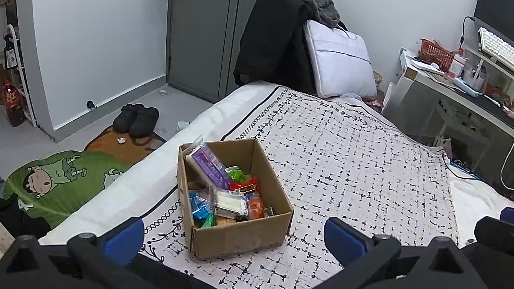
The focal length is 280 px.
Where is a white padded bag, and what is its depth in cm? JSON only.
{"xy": [341, 58], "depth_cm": 88.8}
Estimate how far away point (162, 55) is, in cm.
170.0
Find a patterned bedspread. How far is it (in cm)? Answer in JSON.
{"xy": [367, 173], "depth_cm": 60.8}
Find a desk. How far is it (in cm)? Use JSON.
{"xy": [460, 91], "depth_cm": 63.8}
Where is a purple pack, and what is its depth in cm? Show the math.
Pixel: (209, 166)
Edge pixels: (190, 145), (228, 189)
Size in the image = √((228 - 190)² + (189 - 145)²) = 58 px
Actual size ≈ 10.3 cm
Depth = focal length · actual size / size in the image = 280 · 10.3 / 58 = 49.7 cm
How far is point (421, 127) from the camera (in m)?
1.061
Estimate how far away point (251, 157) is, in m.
0.551
